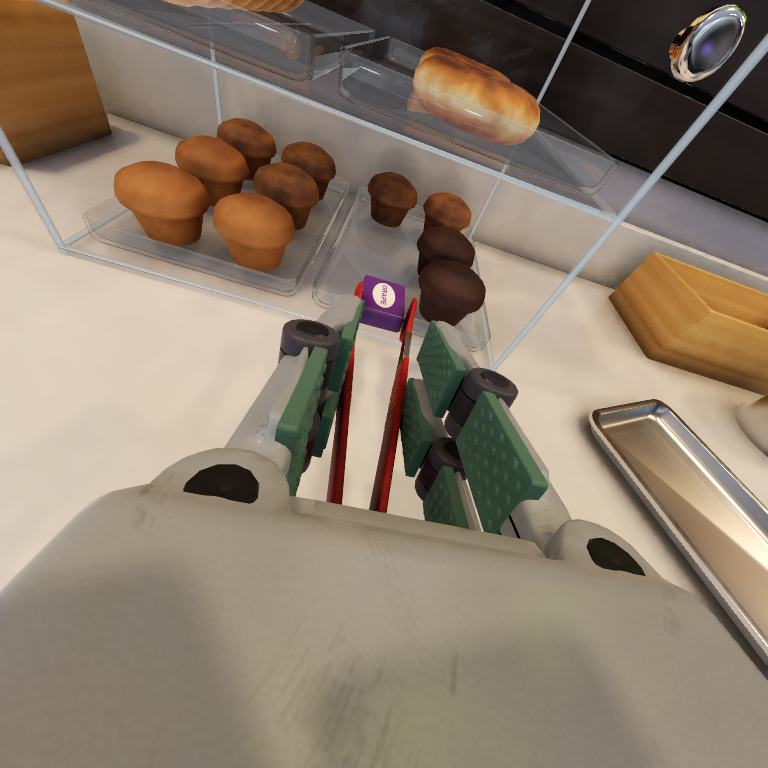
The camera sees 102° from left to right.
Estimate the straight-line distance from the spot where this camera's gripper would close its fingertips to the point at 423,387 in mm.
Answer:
23

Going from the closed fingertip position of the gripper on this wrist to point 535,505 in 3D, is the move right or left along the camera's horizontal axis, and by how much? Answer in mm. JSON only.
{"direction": "right", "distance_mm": 30}

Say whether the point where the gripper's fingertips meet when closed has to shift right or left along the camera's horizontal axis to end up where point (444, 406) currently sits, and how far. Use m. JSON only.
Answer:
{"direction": "right", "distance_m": 0.021}

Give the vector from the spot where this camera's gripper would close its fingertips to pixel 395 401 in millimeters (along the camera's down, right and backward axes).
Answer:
(11, 6, -15)

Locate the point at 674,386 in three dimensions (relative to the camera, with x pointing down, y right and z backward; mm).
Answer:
(3, 403, -425)

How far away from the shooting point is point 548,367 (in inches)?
14.61

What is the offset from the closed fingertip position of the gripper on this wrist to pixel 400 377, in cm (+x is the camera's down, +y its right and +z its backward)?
(-0.1, 0.9, -2.6)

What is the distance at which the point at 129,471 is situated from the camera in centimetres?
18.6

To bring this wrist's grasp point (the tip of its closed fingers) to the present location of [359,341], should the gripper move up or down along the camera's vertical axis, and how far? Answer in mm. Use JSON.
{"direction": "up", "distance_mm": 40}

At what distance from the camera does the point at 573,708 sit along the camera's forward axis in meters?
0.03

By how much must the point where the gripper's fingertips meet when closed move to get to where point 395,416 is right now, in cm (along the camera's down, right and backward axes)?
(1.7, 0.6, -0.6)

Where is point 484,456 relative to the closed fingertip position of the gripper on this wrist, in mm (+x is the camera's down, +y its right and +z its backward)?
(21, 26, 52)

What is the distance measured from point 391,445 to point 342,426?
2.1 cm

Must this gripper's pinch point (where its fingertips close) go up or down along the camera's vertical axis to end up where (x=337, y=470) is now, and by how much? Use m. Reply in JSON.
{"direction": "down", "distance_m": 0.033}

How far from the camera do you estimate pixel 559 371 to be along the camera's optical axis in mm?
372

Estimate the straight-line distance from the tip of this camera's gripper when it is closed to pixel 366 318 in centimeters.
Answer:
9.8

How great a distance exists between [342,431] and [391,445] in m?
0.02

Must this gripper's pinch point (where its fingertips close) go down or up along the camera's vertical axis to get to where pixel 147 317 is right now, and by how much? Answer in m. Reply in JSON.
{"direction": "up", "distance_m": 0.053}

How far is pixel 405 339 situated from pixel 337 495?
0.360ft

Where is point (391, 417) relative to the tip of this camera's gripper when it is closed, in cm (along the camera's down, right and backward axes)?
(1.7, 0.4, -0.9)
